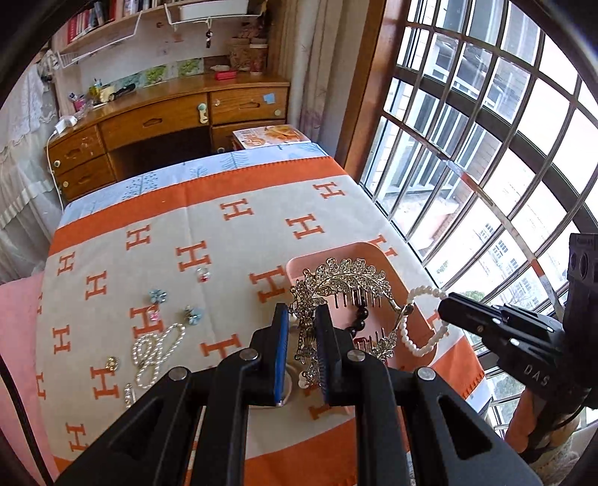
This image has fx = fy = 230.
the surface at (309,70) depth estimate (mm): 729
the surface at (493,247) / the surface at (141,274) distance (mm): 765
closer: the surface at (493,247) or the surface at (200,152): surface at (493,247)
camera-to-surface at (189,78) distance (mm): 850
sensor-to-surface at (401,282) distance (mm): 256
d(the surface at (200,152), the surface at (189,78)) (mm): 473
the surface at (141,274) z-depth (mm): 272
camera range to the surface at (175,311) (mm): 249
